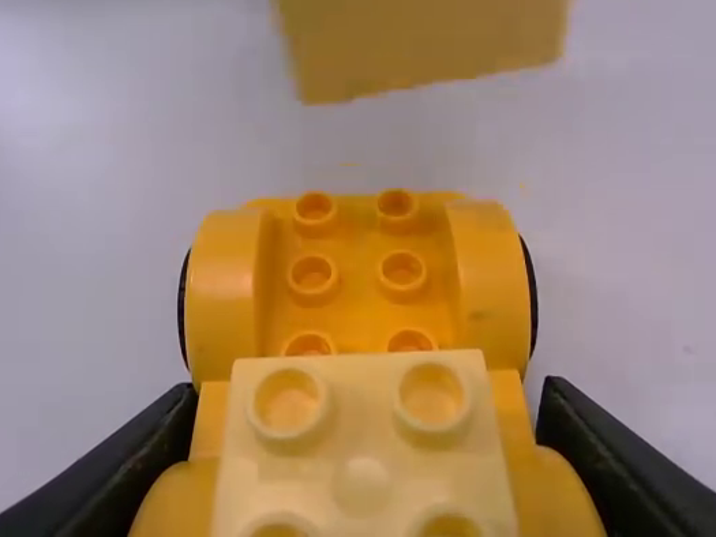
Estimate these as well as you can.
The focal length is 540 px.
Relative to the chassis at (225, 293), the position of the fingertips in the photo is lower.
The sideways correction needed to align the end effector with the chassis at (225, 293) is 2 centimeters left.
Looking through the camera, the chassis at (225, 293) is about 8 centimeters away.
